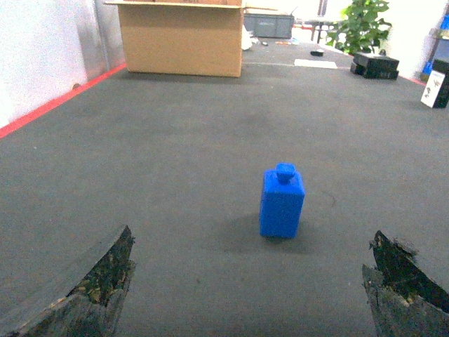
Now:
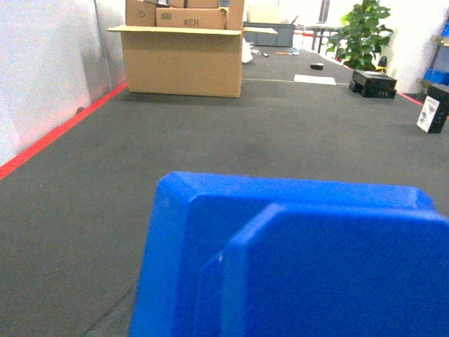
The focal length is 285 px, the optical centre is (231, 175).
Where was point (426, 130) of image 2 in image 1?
[430, 106]
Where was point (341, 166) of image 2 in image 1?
[346, 134]
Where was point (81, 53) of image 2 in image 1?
[78, 30]
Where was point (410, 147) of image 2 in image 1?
[415, 119]
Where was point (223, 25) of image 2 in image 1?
[223, 1]
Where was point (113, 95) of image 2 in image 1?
[110, 74]
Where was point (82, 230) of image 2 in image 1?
[78, 185]
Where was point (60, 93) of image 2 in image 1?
[56, 65]
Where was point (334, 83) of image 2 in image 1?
[335, 66]
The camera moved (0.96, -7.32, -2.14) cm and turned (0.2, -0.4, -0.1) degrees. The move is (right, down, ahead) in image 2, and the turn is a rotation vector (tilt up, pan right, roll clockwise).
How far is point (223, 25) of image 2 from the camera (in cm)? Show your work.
Same point in image 1: (223, 1)
Lens distortion: small
Without the rotation = (223, 1) rotated by (-0.2, 0.4, 0.1) degrees = (225, 2)
Parallax in y = 2 - 25 = -23 px
Pixels from centre = 2 - 175 = -173 px
Depth = (focal length * move down - pixels from centre * move ahead) / parallax = (285 * (-7.32) - (-173) * (-2.14)) / (-23) = (-2086.2 - 370.22) / (-23) = -2456.42 / (-23) = 106.8 cm
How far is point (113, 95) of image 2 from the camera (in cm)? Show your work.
Same point in image 1: (110, 74)
Lens distortion: small
Without the rotation = (110, 74) rotated by (-0.2, 0.4, 0.1) degrees = (113, 75)
Parallax in y = 75 - 95 = -20 px
Pixels from centre = 75 - 175 = -100 px
Depth = (focal length * move down - pixels from centre * move ahead) / parallax = (285 * (-7.32) - (-100) * (-2.14)) / (-20) = (-2086.2 - 214) / (-20) = -2300.2 / (-20) = 115.0 cm
